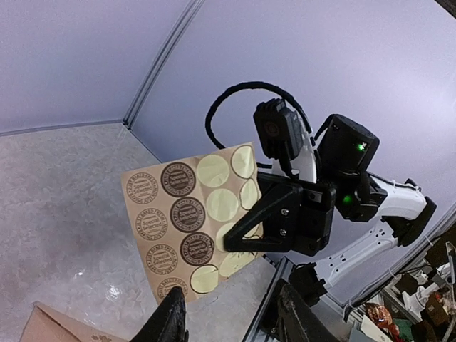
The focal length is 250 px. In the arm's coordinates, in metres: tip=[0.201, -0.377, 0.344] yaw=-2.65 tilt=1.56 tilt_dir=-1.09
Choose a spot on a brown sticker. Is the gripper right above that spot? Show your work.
Brown sticker: at (178, 176)
Going straight down, the gripper lands: below the picture
Error right in the picture ≈ -0.032 m
Error up in the picture ≈ 0.106 m
Picture right, in the arm's axes = (cos(yaw), sin(yaw)) = (cos(-2.65), sin(-2.65)) = (-0.882, -0.472)
Picture up, in the arm's axes = (-sin(yaw), cos(yaw)) = (0.472, -0.882)
Move = error right * picture right + error up * picture up = -0.032 * (-0.882, -0.472) + 0.106 * (0.472, -0.882) = (0.078, -0.078) m
Target = tip + move = (0.201, -0.377) + (0.078, -0.078) = (0.279, -0.455) m
Distance to move = sqrt(0.078^2 + (-0.078)^2) = 0.110 m
Lined up (within 0.02 m)? 0.110 >= 0.02, so no
